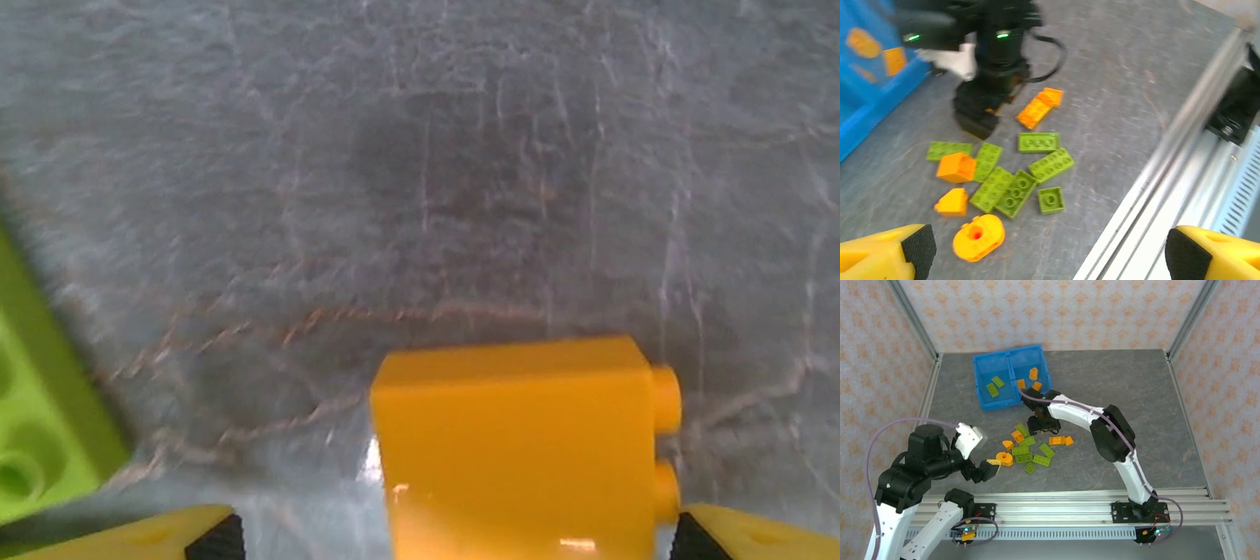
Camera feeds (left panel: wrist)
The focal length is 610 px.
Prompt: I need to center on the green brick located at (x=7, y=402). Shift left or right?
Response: I'd say left.

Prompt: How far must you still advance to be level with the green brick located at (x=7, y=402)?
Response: 0.3 inches or so.

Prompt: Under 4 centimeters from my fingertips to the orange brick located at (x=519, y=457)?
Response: yes

